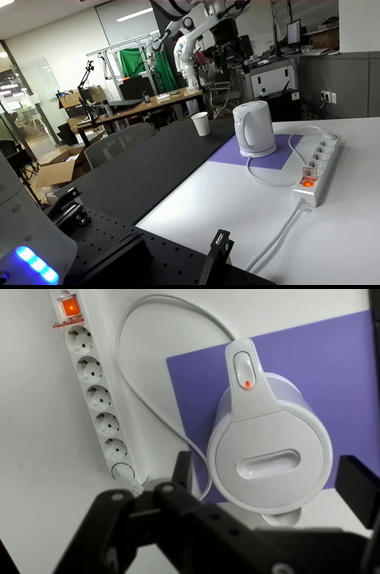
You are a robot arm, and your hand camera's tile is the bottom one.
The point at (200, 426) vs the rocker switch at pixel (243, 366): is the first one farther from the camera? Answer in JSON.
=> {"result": true}
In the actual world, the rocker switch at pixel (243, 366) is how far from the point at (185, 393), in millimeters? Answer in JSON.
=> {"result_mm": 203}
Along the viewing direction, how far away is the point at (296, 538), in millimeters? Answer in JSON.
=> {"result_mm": 90}
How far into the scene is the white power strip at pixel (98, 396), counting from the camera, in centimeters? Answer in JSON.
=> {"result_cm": 46.3}
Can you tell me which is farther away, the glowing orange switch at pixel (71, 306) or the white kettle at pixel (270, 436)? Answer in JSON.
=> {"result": "glowing orange switch"}
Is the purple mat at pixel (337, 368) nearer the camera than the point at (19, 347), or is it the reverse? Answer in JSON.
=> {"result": "purple mat at pixel (337, 368)"}
